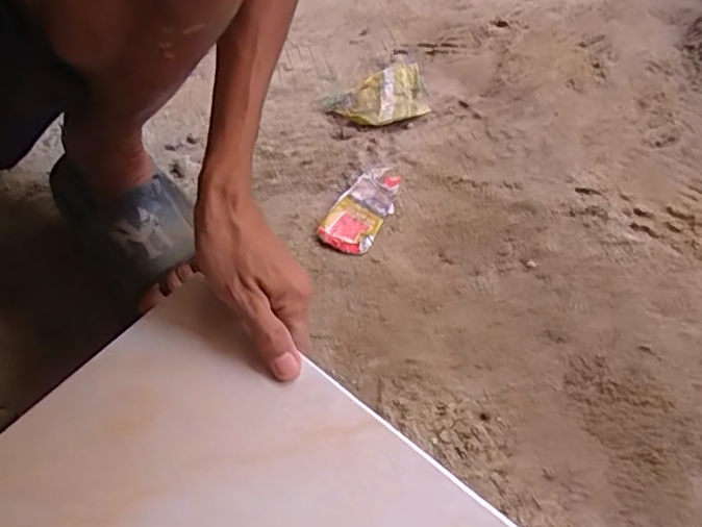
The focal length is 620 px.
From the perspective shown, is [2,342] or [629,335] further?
[2,342]

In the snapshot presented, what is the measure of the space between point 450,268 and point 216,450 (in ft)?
0.933

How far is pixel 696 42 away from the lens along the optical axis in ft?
2.662

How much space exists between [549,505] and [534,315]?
0.163 metres

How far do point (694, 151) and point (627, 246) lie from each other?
0.173 m

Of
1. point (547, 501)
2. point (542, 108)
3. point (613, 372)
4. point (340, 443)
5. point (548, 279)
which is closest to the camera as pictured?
point (340, 443)

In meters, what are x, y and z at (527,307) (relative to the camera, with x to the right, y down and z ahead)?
(0.159, 0.040, 0.554)

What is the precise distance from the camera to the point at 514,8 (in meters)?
0.865

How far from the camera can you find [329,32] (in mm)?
888

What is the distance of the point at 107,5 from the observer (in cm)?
29.4

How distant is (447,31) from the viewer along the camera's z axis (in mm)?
822

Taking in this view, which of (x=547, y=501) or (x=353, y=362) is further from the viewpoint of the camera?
(x=353, y=362)

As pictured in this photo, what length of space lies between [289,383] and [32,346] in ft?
1.014

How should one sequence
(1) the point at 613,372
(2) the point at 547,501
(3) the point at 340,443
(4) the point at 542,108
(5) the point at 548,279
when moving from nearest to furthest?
(3) the point at 340,443 < (2) the point at 547,501 < (1) the point at 613,372 < (5) the point at 548,279 < (4) the point at 542,108

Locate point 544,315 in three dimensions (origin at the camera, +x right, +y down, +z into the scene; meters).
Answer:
(0.172, 0.046, 0.549)

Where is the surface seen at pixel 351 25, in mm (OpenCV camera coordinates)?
(1, -344, 893)

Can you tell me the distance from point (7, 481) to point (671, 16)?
96.2 cm

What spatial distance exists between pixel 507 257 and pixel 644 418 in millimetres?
185

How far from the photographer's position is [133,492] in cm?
40.4

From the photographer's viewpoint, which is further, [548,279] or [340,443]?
[548,279]

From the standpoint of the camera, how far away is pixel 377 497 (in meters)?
0.388

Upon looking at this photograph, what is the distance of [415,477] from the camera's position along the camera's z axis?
15.38 inches

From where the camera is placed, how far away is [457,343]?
1.774 ft
